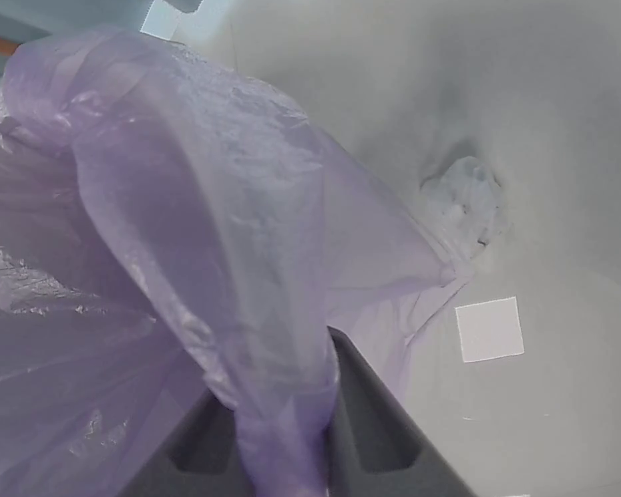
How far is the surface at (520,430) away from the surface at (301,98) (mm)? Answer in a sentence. The actual distance between the surface at (520,430) and the surface at (301,98) is close to 501 mm.
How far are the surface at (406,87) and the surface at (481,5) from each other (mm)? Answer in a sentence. The Euclidean distance from the surface at (406,87) to the surface at (481,5) measures 138 mm.
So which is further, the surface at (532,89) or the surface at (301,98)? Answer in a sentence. Out of the surface at (532,89) and the surface at (301,98), the one further from the camera is the surface at (301,98).
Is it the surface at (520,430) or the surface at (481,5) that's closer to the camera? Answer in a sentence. Of the surface at (481,5) and the surface at (520,430), the one nearer the lens is the surface at (481,5).
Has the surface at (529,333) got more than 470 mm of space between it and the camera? no
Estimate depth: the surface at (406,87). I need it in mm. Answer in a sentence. In this image, the depth of the surface at (406,87) is roughly 369 mm.
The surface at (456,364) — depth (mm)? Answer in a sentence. The image puts the surface at (456,364) at a depth of 391 mm.
